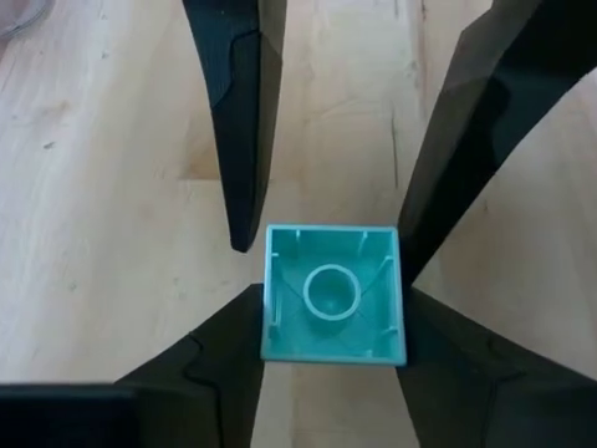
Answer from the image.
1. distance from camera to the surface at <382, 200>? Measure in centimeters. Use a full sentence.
The surface at <382, 200> has a depth from the camera of 14.1 cm.
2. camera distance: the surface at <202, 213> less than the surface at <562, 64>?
nope
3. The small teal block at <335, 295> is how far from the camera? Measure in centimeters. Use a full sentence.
From the viewpoint of this photo, the small teal block at <335, 295> is 9.3 cm away.
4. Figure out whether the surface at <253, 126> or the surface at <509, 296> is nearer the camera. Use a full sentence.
Of the two, the surface at <509, 296> and the surface at <253, 126>, the one nearest the camera is the surface at <253, 126>.
